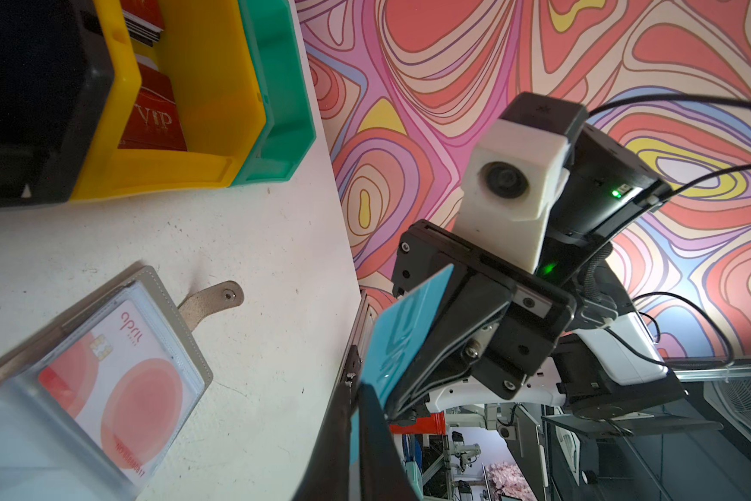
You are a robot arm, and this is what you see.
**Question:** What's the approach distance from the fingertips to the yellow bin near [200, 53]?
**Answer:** 0.199 meters.

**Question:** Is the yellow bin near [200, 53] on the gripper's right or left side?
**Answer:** Left.

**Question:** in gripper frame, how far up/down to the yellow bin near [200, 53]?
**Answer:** Up: 0.106 meters.

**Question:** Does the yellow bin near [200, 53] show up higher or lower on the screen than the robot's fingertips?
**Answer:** Higher.

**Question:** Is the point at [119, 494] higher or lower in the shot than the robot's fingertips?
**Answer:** Lower.

